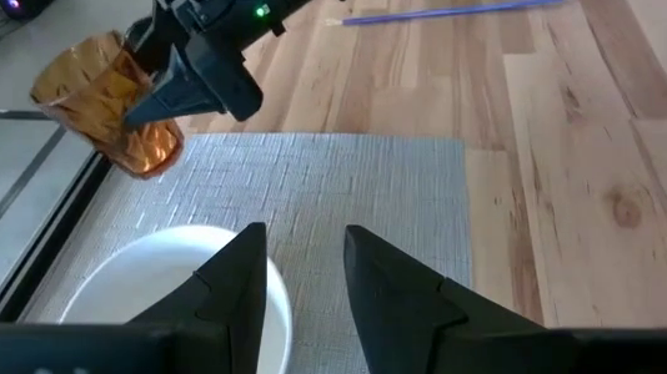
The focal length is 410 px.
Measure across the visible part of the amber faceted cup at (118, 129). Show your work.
Real size: about 13.3 cm
Edges: (65, 51), (150, 176)
Apparent size = sqrt((150 - 65)^2 + (176 - 51)^2) = 151 px
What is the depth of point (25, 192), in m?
1.883
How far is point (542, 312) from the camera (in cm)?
27.3
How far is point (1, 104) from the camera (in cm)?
245.7
